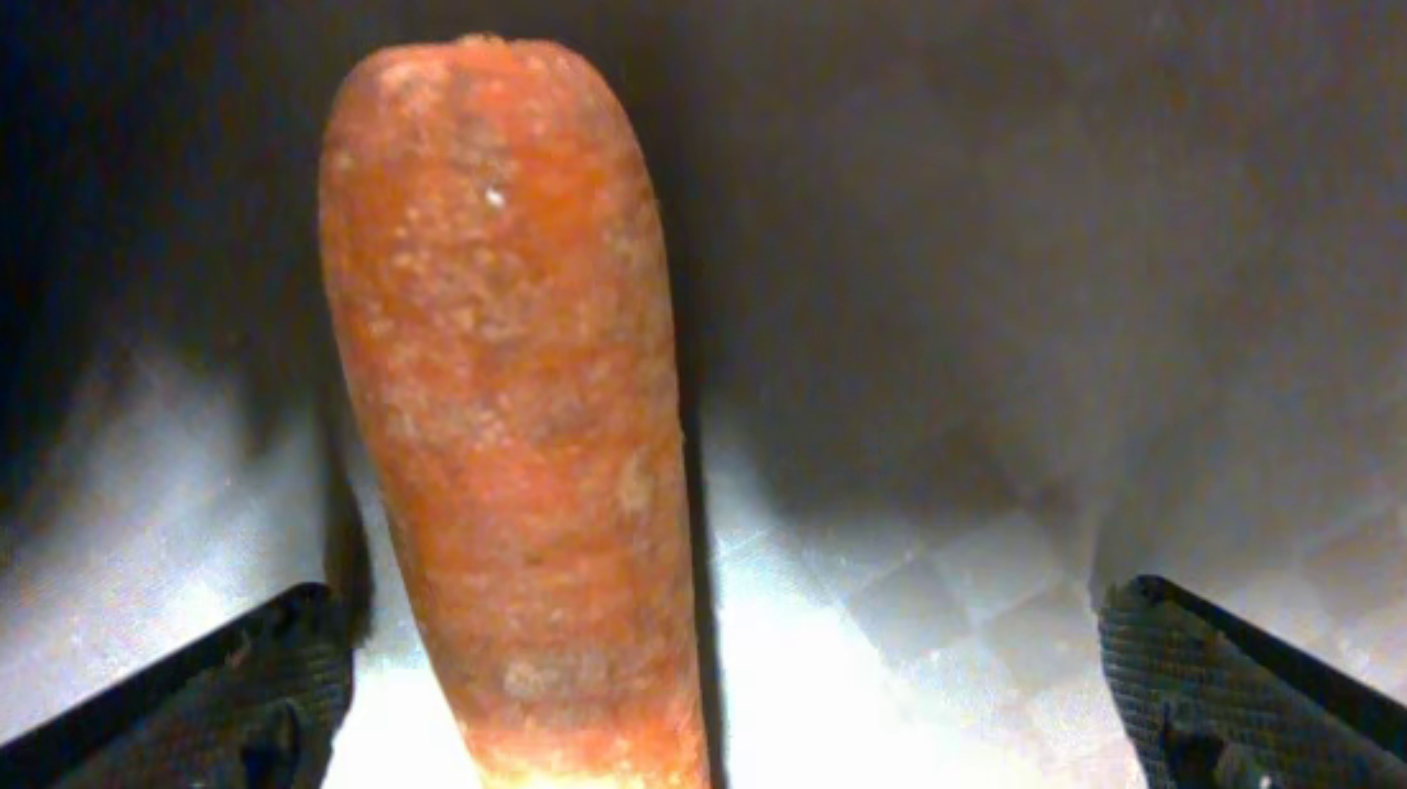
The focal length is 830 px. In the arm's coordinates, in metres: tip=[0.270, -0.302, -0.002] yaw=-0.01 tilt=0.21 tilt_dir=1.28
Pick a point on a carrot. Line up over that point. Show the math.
Carrot: pixel (496, 279)
Going straight down, the gripper lands at: (713, 627)
Error right in the image ~ -0.016 m
Error up in the image ~ 0.045 m
Image right, in the arm's axes = (cos(yaw), sin(yaw)) = (cos(-0.01), sin(-0.01)) = (1.000, -0.010)
Image up, in the arm's axes = (-sin(yaw), cos(yaw)) = (0.010, 1.000)
Move = error right * image right + error up * image up = -0.016 * (1.000, -0.010) + 0.045 * (0.010, 1.000) = (-0.016, 0.045) m
Goal = tip + move = (0.270, -0.302) + (-0.016, 0.045) = (0.254, -0.257) m
Distance to move = sqrt((-0.016)**2 + 0.045**2) = 0.048 m
Lined up before the move (within 0.02 m)? 0.048 >= 0.02, so no
